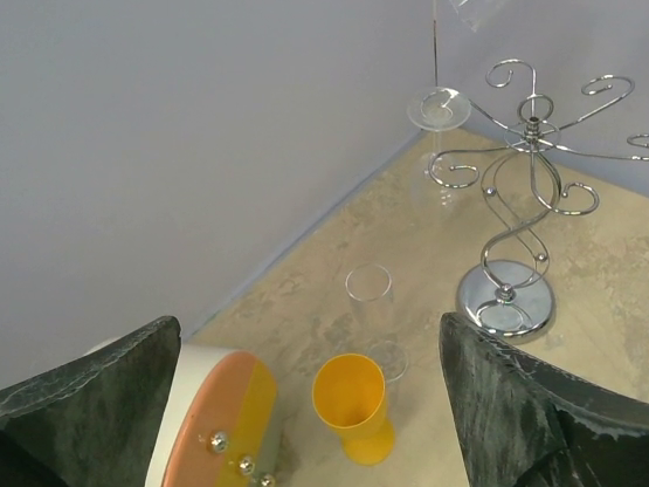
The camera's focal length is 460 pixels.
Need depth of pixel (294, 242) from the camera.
Approximately 88.7 centimeters.

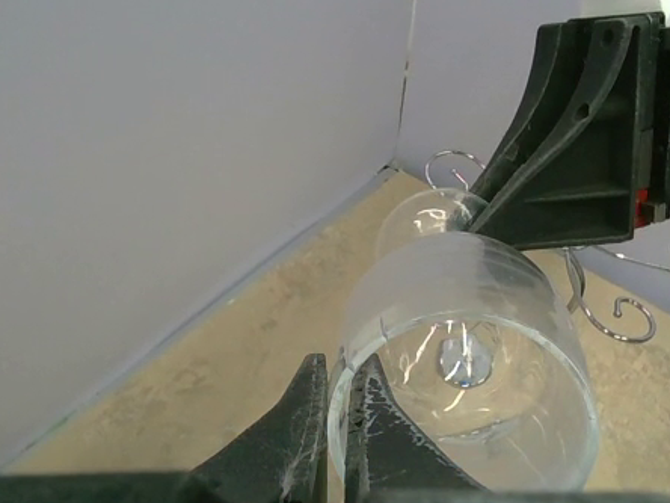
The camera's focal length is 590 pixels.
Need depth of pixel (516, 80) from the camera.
Approximately 85.5 centimeters.

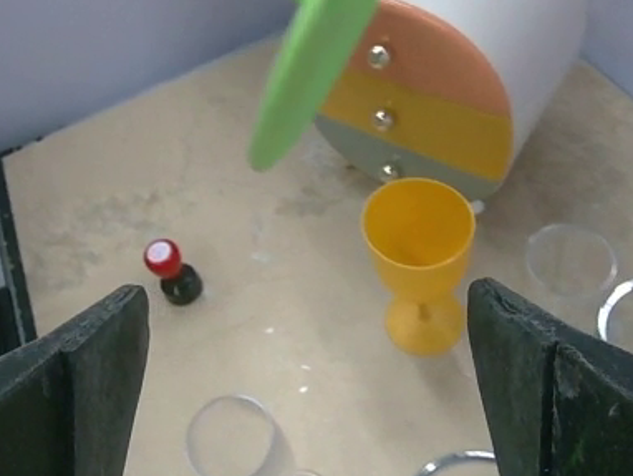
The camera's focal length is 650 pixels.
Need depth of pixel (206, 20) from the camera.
Approximately 89.0 centimeters.

